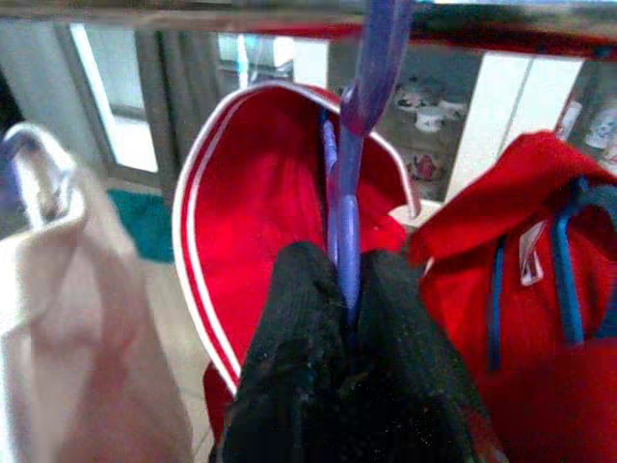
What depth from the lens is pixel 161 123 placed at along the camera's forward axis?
1.13 m

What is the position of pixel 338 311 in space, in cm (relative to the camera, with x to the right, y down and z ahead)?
(0.6, 1.6, 7.3)

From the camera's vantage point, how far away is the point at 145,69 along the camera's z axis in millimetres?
1051

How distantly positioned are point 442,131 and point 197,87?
2.126ft

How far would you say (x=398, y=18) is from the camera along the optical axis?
2.61 inches

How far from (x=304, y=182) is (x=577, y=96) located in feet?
2.00

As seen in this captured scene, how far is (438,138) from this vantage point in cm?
73.2

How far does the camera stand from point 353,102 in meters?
0.08

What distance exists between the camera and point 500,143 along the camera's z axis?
25.01 inches

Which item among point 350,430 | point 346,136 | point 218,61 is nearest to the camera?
point 350,430

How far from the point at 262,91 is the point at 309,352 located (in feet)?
0.38

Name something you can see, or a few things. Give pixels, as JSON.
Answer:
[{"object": "purple hanger", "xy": [371, 59]}]

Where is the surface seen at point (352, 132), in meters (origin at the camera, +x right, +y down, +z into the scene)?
(0.010, -0.021, 0.087)

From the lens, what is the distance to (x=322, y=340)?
63mm

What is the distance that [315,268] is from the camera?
3.03 inches

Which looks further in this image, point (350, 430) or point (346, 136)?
point (346, 136)

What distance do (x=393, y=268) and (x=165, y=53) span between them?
1.11 m

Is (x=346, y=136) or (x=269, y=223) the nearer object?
(x=346, y=136)
